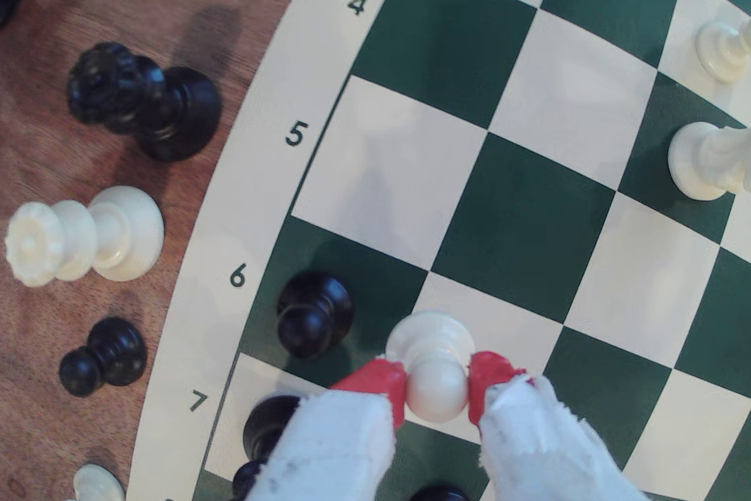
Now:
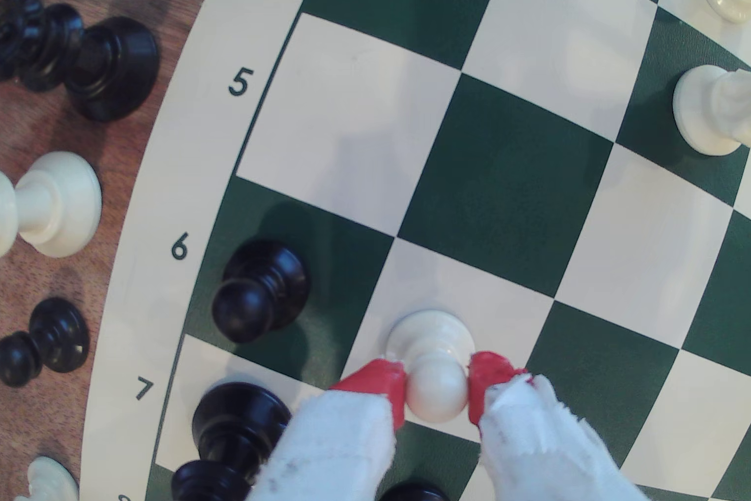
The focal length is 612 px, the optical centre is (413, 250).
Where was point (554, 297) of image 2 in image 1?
[563, 323]
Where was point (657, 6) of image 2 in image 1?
[657, 71]
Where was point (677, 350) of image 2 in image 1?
[670, 370]
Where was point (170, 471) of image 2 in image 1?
[218, 476]
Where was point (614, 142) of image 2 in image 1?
[616, 190]
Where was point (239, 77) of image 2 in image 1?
[295, 129]
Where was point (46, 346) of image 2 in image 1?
[108, 361]
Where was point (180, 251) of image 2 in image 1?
[238, 280]
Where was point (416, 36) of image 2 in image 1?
[449, 97]
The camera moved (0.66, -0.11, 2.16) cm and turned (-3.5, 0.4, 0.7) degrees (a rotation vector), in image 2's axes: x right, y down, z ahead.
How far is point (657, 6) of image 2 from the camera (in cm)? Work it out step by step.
Same point in image 1: (657, 71)
Lens distortion: too large to triangulate
Depth ≈ 12.3 cm
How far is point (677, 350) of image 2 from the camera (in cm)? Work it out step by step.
Same point in image 1: (670, 370)
Lens distortion: too large to triangulate
Depth ≈ 13.4 cm
